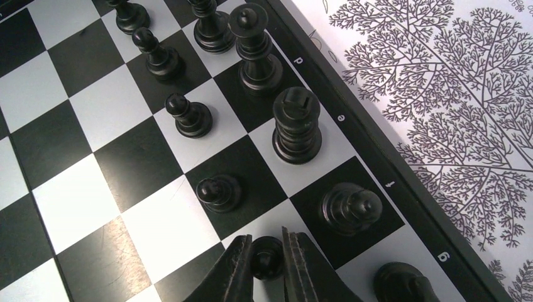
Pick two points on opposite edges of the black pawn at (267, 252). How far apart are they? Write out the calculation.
True span ≈ 1.5 cm
Opposite edges: (267, 236), (267, 280)
Apparent span = 280 - 236 = 44 px
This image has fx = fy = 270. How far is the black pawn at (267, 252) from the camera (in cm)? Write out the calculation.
Depth = focal length · true span / apparent span = 270 · 1.5 / 44 = 9.2 cm
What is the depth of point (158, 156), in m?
0.116
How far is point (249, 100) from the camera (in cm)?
11.7
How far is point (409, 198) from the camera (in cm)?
10.2
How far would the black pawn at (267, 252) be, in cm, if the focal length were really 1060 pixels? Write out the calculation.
Depth = focal length · true span / apparent span = 1060 · 1.5 / 44 = 36.1 cm
